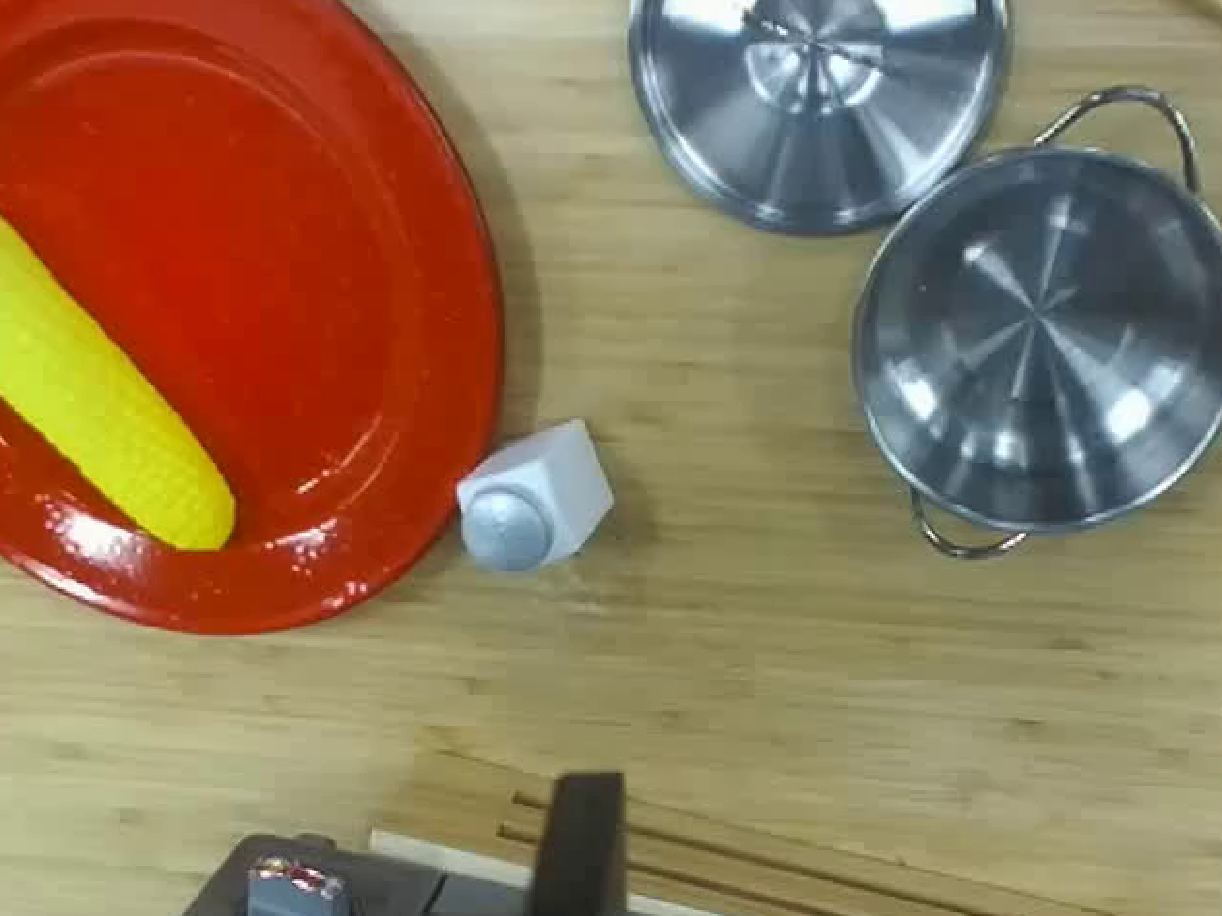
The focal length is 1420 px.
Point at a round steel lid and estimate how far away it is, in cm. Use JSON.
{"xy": [820, 55], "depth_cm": 46.4}
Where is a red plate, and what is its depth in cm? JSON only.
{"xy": [148, 93], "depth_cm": 49.3}
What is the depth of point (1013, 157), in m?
0.43
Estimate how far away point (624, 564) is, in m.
0.56
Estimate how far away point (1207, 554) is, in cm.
52.6
